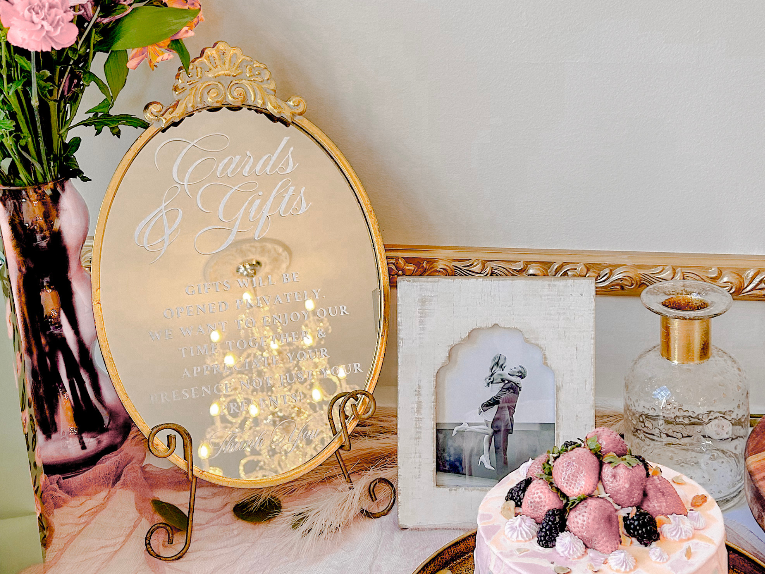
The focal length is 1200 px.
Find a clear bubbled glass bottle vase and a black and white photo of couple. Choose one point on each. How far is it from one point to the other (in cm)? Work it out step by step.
Clear bubbled glass bottle vase: pixel (690, 391), depth ≈ 111.1 cm
Black and white photo of couple: pixel (493, 416), depth ≈ 108.8 cm
Difference in the image plane ≈ 18.5 cm
Depth difference = 111.1 - 108.8 = 2.3 cm
Straight-line distance = √(difference in the image plane² + depth difference²) = √(18.5² + 2.3²) = 18.6 cm
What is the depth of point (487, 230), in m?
1.203
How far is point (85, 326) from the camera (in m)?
1.113
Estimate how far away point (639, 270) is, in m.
1.188
